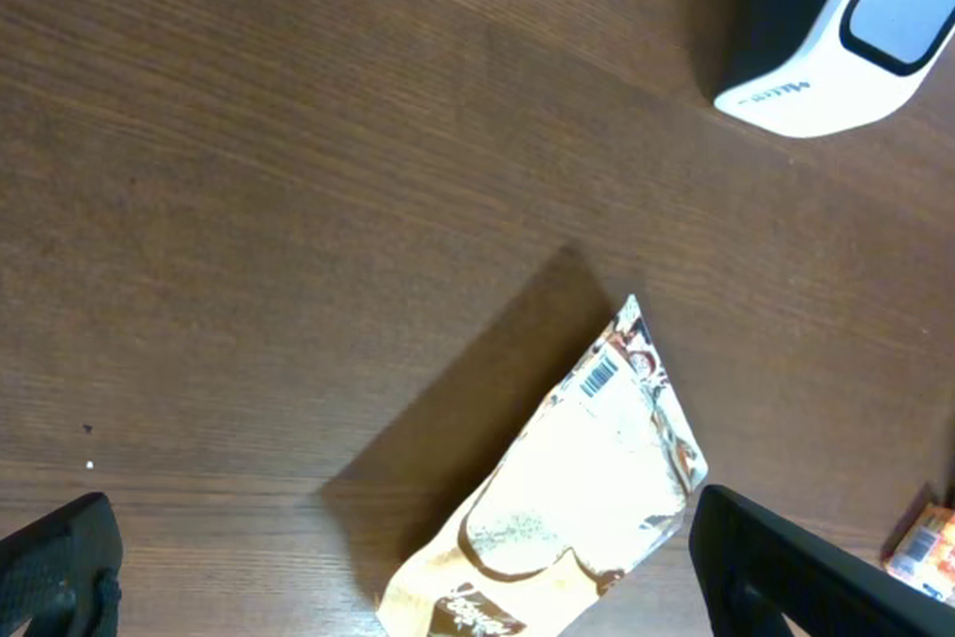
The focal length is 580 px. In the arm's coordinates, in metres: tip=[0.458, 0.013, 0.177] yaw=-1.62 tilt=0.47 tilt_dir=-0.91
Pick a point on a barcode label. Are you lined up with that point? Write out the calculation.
Barcode label: pixel (605, 371)
Going straight down, the gripper lands at: (261, 327)
Gap right in the image ≈ 0.183 m
Gap up in the image ≈ -0.031 m
Image right, in the arm's axes = (cos(yaw), sin(yaw)) = (cos(-1.62), sin(-1.62)) = (-0.049, -0.999)
Image up, in the arm's axes = (-sin(yaw), cos(yaw)) = (0.999, -0.049)
Move = gap right × image right + gap up × image up = 0.183 × (-0.049, -0.999) + (-0.031) × (0.999, -0.049) = (-0.040, -0.181) m
Goal = tip + move = (0.458, 0.013) + (-0.040, -0.181) = (0.418, -0.168) m
Distance to move = √((-0.040)² + (-0.181)²) = 0.185 m
Lined up (within 0.02 m)? 0.185 ≥ 0.02, so no
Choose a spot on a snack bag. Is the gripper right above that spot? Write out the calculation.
Snack bag: pixel (576, 509)
Going straight down, the gripper lands at: (261, 327)
Gap right in the image ≈ 0.164 m
Gap up in the image ≈ -0.106 m
Image right, in the arm's axes = (cos(yaw), sin(yaw)) = (cos(-1.62), sin(-1.62)) = (-0.049, -0.999)
Image up, in the arm's axes = (-sin(yaw), cos(yaw)) = (0.999, -0.049)
Move = gap right × image right + gap up × image up = 0.164 × (-0.049, -0.999) + (-0.106) × (0.999, -0.049) = (-0.114, -0.159) m
Goal = tip + move = (0.458, 0.013) + (-0.114, -0.159) = (0.344, -0.146) m
Distance to move = √((-0.114)² + (-0.159)²) = 0.196 m
Lined up (within 0.02 m)? 0.196 ≥ 0.02, so no
